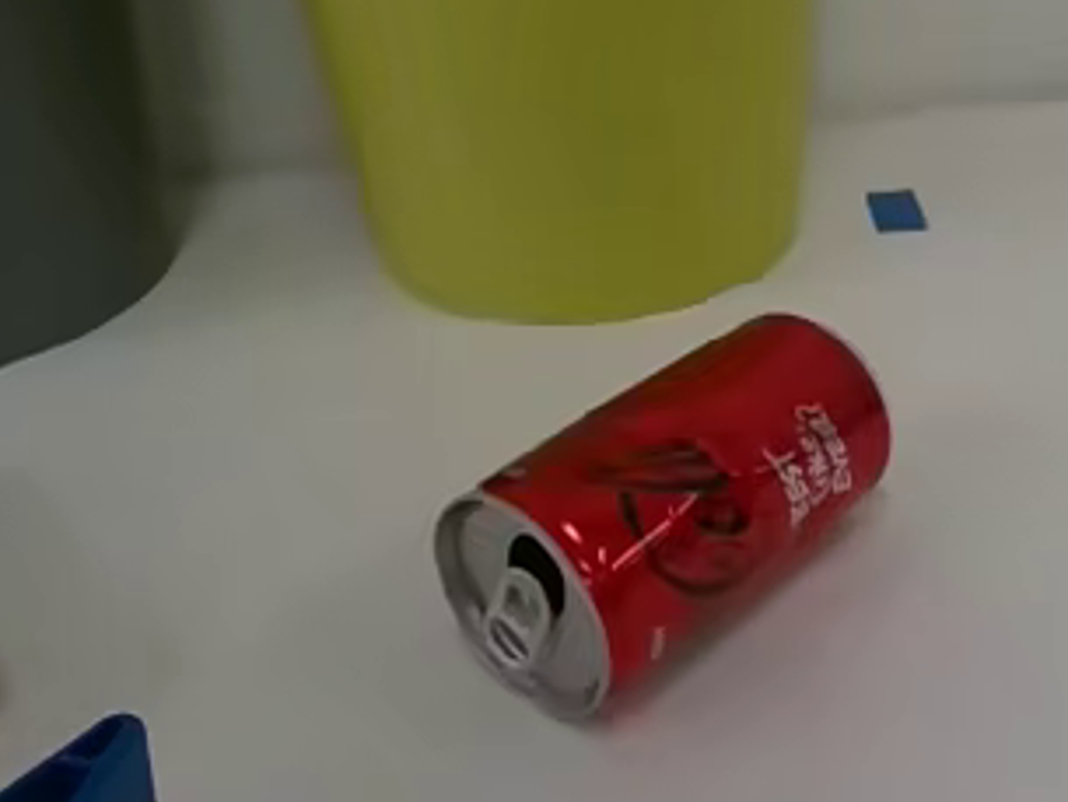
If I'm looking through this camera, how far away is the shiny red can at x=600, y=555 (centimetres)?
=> about 27.4 centimetres
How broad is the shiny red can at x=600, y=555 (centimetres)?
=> about 5.4 centimetres
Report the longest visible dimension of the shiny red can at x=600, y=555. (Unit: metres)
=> about 0.112 metres
